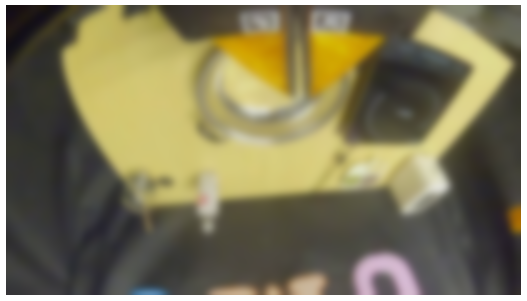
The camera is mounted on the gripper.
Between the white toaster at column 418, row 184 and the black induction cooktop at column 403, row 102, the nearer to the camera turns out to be the black induction cooktop.
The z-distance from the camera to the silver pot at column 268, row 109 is 497 millimeters.
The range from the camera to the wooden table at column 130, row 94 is 414 millimeters.
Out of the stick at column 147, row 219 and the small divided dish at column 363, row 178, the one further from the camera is the small divided dish.
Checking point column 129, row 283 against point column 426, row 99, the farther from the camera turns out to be point column 129, row 283.
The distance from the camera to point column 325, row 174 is 730 millimeters.
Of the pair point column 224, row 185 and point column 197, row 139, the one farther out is point column 224, row 185.
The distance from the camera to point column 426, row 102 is 420 millimeters.
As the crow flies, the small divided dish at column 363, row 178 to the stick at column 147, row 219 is 761 millimeters.
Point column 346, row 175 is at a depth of 711 millimeters.
